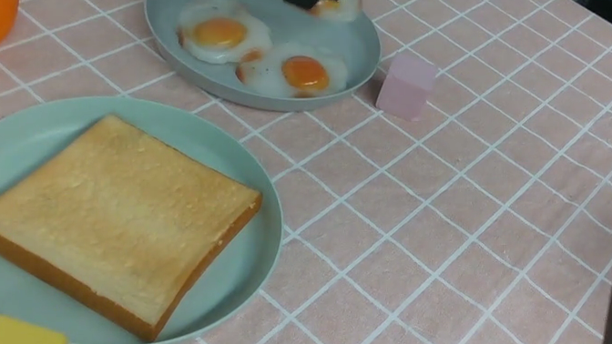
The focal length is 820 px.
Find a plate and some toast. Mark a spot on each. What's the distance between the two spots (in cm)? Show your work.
Plate: pixel (14, 146), depth ≈ 52.1 cm
Toast: pixel (115, 224), depth ≈ 46.7 cm
Offset across the image ≈ 9.0 cm
Depth offset = 52.1 − 46.7 = 5.4 cm
Total distance = √(offset across the image² + depth offset²) = √(9.0² + 5.4²) = 10.5 cm
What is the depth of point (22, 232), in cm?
44.4
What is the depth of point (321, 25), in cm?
69.5
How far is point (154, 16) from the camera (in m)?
0.65
